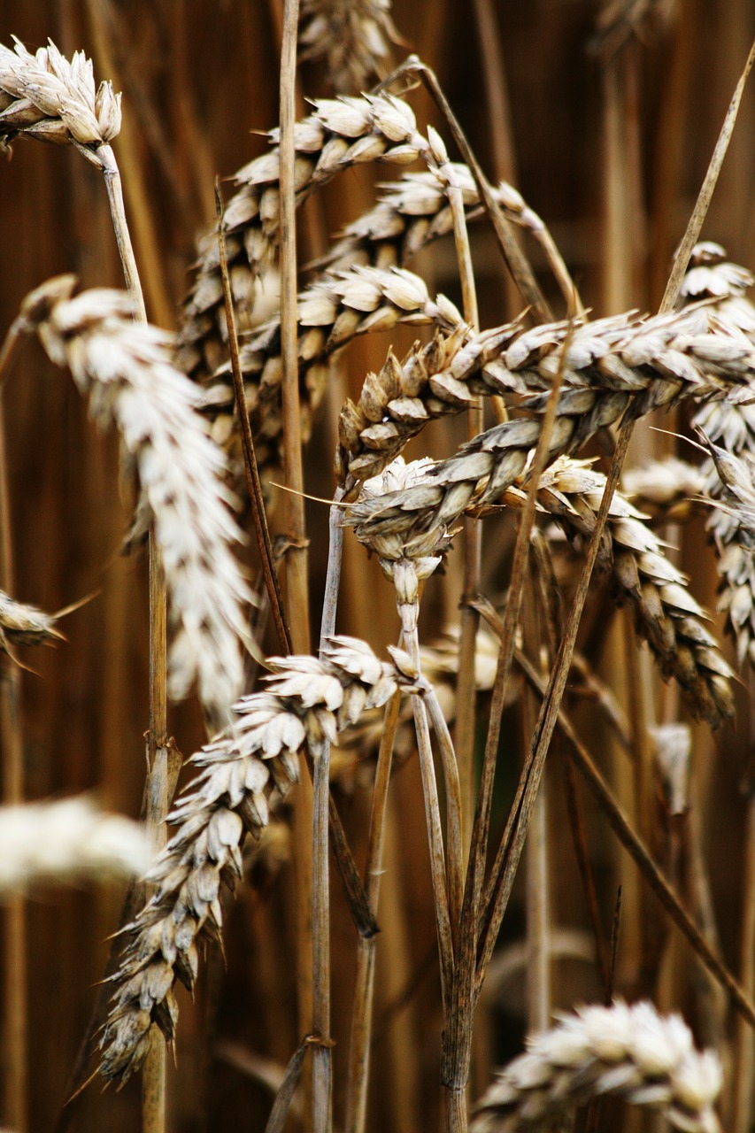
Which of these two is further from the camera: the wheat husk at (226,828), the surface at (338,147)?
(A) the surface at (338,147) (B) the wheat husk at (226,828)
Answer:
A
Which of these two is further from the camera: the surface at (586,387), the surface at (321,129)?
(A) the surface at (586,387) (B) the surface at (321,129)
Answer:
B
Please estimate how far the surface at (586,387) lies from the wheat husk at (226,828).
(A) 9.1 centimetres (B) 19.7 centimetres
Answer:
A
Depth of the surface at (205,913) from the viewer?
(A) 4.7 centimetres (B) 35.3 centimetres (C) 9.2 centimetres (D) 18.0 centimetres
Answer:
D
Distance between the surface at (321,129) and the surface at (338,147) please
Answer:
0.6 centimetres
